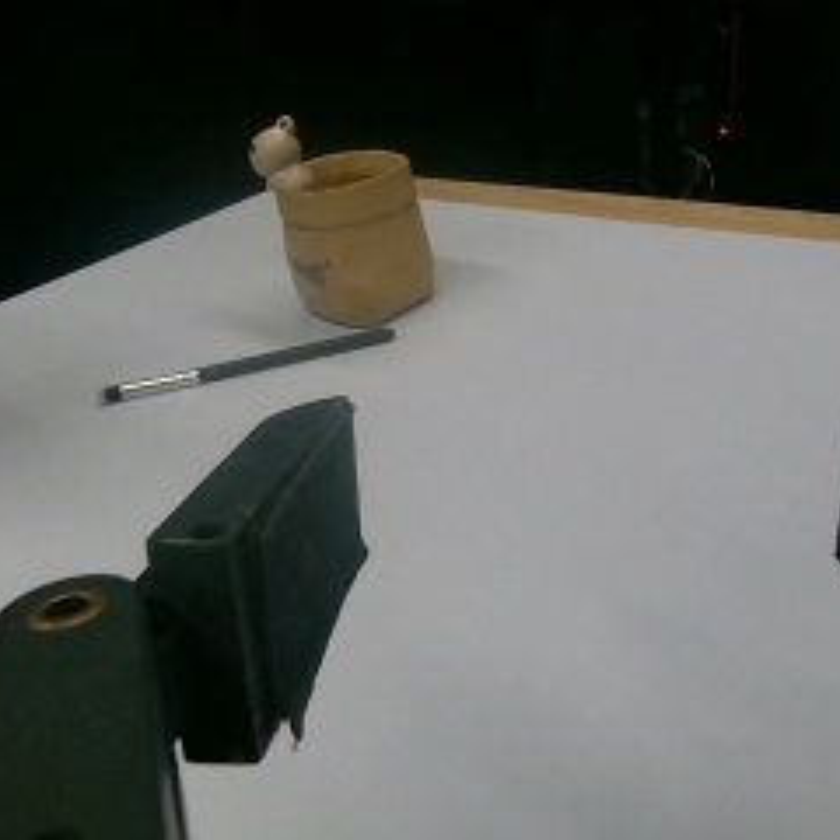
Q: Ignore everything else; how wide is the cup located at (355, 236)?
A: 0.075 metres
